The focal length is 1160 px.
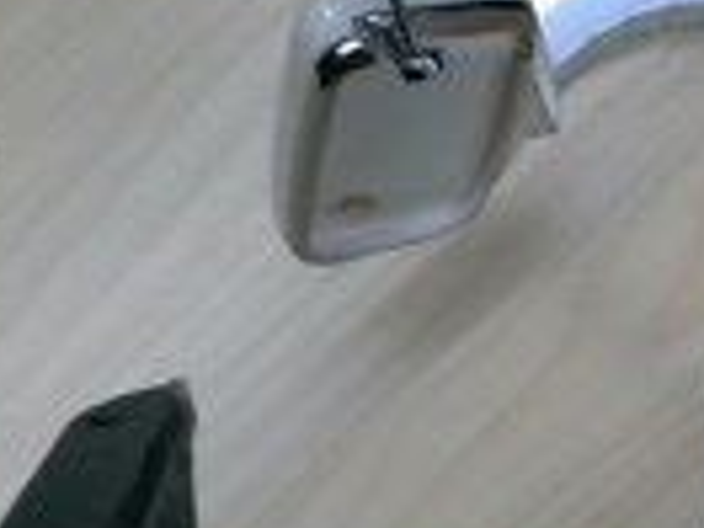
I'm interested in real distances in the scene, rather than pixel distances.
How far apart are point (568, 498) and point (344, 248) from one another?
100mm

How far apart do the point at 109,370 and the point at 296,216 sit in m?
0.103

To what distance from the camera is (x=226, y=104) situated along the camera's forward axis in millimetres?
300

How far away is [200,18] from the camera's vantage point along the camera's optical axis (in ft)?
0.996

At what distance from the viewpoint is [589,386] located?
0.283 metres

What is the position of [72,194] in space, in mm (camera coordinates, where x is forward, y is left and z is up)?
(300, 71, 17)

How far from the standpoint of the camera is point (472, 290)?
288 millimetres

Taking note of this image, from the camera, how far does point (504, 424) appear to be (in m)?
0.283

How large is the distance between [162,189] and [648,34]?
0.127 metres

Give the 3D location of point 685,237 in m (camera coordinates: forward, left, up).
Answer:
(0.287, -0.082, 0.006)

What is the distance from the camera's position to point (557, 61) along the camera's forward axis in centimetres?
28.1

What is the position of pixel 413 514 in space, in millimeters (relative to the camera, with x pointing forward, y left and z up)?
(281, -15, -62)

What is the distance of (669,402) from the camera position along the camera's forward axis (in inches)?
11.07

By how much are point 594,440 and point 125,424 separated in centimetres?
20.6

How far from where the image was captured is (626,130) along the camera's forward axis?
0.956 ft

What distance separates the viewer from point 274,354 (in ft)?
0.949

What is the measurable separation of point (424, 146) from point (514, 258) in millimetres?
96
